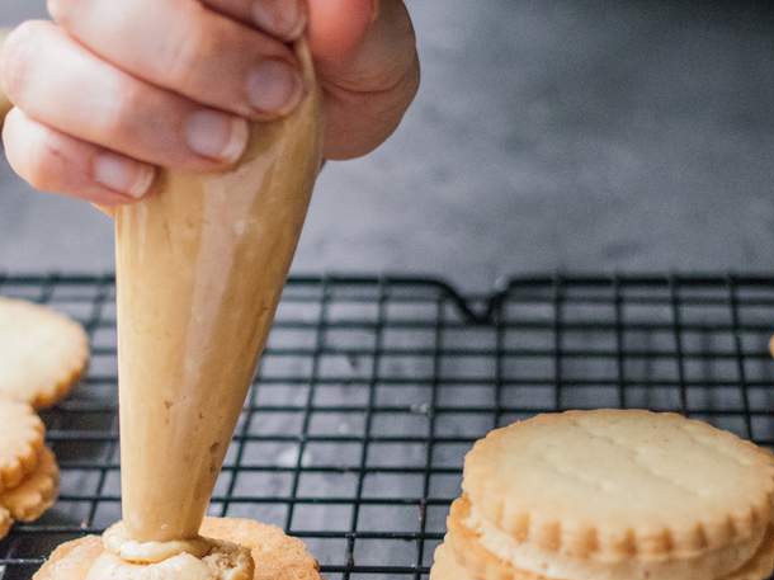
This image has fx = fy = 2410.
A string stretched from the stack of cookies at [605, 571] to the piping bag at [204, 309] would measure 3.5 inches.
